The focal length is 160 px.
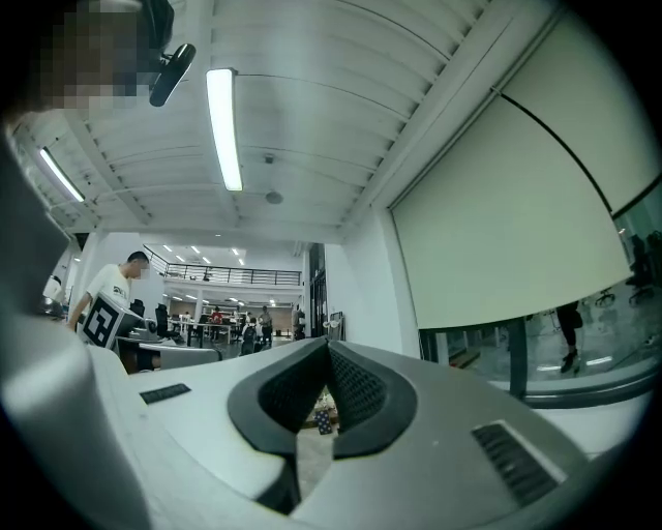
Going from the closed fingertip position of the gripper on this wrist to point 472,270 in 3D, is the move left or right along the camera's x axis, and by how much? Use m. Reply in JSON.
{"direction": "right", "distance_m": 1.023}

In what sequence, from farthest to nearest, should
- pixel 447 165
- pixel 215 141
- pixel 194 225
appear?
pixel 194 225, pixel 447 165, pixel 215 141

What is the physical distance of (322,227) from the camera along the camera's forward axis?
8.705ft

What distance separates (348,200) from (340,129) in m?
0.994

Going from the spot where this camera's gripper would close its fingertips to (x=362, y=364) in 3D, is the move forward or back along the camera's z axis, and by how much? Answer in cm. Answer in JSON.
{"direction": "back", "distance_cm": 3.2}

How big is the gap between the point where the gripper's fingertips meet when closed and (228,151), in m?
1.465

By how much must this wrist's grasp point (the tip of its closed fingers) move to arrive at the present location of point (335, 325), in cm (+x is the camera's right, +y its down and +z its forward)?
(13.3, 101.2, 243.6)

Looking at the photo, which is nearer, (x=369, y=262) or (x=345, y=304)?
(x=369, y=262)

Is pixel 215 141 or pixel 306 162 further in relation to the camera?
pixel 306 162

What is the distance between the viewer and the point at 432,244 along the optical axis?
122.9 cm

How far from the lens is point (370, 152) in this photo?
1.395 metres

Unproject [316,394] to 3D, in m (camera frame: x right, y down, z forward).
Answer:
(-0.008, 0.089, 0.087)

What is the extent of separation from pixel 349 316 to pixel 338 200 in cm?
174.9

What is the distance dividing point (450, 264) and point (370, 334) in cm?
120.7

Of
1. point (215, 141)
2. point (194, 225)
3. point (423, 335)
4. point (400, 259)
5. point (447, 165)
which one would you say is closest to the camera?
point (215, 141)

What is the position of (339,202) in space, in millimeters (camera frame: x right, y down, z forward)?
(164, -860, 2129)

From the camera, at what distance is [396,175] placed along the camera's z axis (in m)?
1.414

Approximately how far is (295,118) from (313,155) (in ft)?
1.394

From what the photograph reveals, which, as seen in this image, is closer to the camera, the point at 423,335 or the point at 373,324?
the point at 423,335

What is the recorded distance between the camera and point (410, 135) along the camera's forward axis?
41.38 inches

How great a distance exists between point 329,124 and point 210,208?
1988 millimetres

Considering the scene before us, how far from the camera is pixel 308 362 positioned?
86mm

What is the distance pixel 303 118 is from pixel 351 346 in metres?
1.623

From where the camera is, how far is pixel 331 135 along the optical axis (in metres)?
1.213

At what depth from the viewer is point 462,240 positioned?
0.950 metres

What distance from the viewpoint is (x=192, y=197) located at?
66.07 inches

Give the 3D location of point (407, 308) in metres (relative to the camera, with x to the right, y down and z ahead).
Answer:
(0.769, 0.450, 1.397)
